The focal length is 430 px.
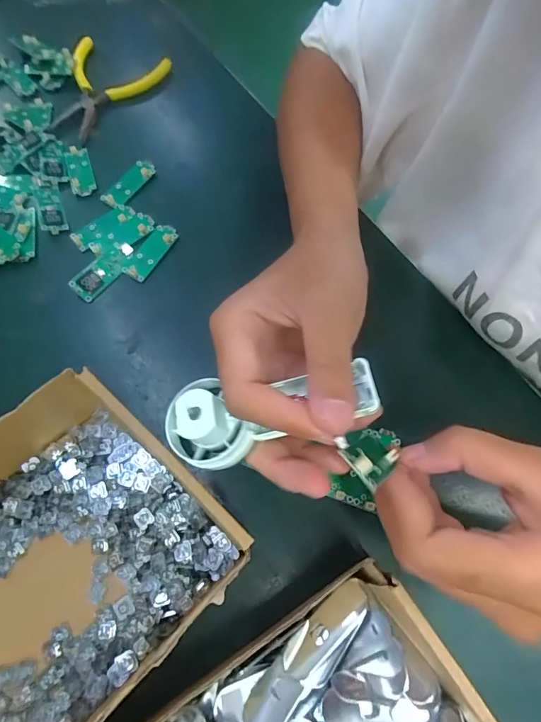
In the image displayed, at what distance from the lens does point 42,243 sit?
326 mm

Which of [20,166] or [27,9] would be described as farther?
[27,9]

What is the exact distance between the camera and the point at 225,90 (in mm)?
416

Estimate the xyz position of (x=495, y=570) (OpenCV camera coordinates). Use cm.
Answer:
(7.7, 7.2, 14.8)

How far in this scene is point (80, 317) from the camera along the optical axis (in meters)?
0.31

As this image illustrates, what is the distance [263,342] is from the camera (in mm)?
212

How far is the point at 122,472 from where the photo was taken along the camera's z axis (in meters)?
0.26

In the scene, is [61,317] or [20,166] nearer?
[61,317]

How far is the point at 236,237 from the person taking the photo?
0.35 m

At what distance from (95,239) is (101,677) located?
27.8cm

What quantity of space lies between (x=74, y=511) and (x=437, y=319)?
29.4cm

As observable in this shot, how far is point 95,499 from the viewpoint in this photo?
25.3 cm

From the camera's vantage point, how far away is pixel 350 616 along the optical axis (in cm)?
20.8

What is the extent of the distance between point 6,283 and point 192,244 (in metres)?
0.14

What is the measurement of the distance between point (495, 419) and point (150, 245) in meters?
0.29

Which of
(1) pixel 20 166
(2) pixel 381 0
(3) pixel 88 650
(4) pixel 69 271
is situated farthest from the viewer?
(1) pixel 20 166

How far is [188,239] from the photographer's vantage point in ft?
1.11

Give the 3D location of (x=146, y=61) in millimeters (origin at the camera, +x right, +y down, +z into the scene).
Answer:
(-149, -360, 519)

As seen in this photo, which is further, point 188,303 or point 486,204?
point 188,303

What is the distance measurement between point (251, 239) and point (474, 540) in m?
0.27

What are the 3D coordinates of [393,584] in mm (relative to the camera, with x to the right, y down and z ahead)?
(57, 103, 199)

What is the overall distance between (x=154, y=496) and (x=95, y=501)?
0.111 feet

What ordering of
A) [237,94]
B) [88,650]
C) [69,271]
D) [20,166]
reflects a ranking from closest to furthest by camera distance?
[88,650] → [69,271] → [20,166] → [237,94]
